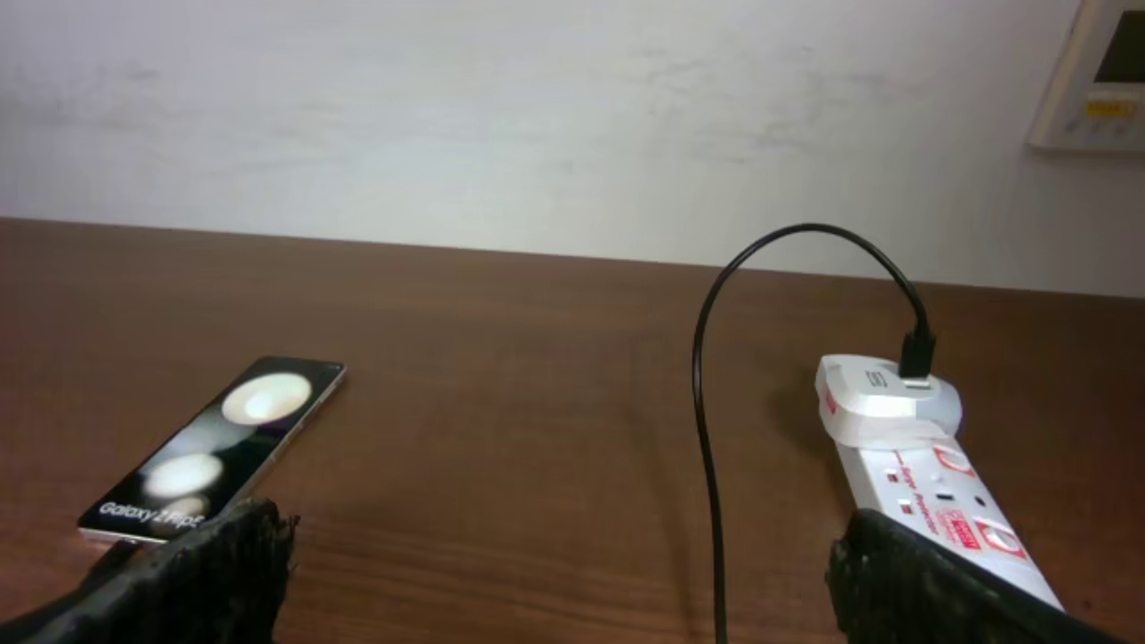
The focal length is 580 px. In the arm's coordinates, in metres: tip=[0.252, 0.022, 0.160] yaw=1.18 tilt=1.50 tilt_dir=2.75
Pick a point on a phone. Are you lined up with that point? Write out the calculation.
Phone: at (201, 473)
Going straight down, the gripper lands: below the image
Gap right in the image ≈ -0.210 m
Gap up in the image ≈ 0.181 m
Image right, in the arm's axes = (cos(yaw), sin(yaw)) = (cos(1.18), sin(1.18)) = (0.381, 0.925)
Image up, in the arm's axes = (-sin(yaw), cos(yaw)) = (-0.925, 0.381)
Move = gap right × image right + gap up × image up = -0.210 × (0.381, 0.925) + 0.181 × (-0.925, 0.381) = (-0.247, -0.125) m
Goal = tip + move = (0.252, 0.022) + (-0.247, -0.125) = (0.005, -0.103) m
Distance to move = √((-0.247)² + (-0.125)²) = 0.277 m
Lined up (within 0.02 m)? 0.277 ≥ 0.02, so no
